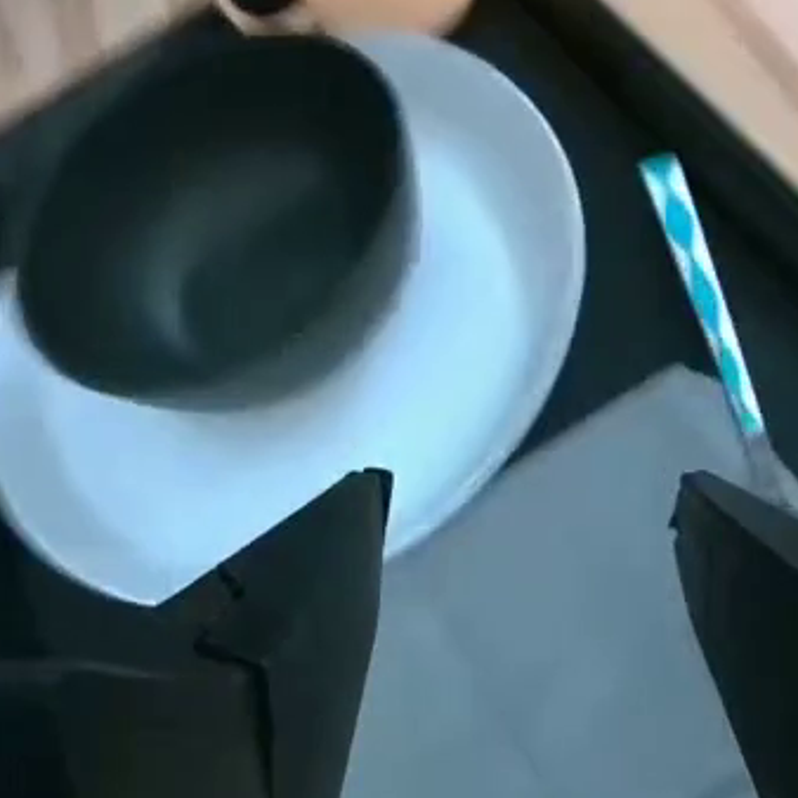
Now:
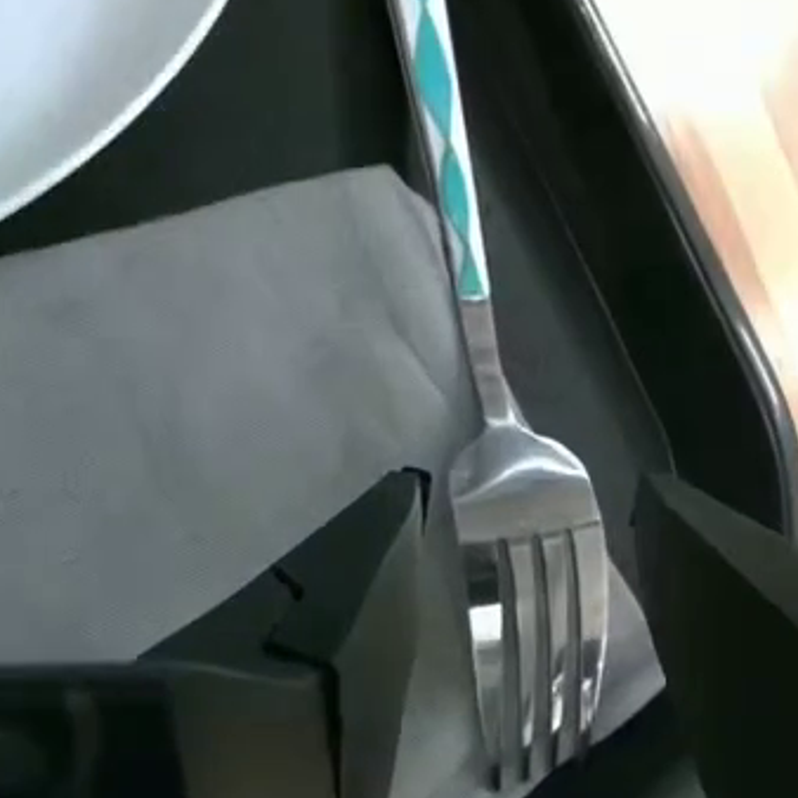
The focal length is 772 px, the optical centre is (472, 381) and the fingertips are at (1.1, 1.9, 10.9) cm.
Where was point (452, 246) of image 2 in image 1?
[732, 402]
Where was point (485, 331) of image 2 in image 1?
[764, 451]
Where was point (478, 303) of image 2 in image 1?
[756, 433]
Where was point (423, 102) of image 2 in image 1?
[702, 318]
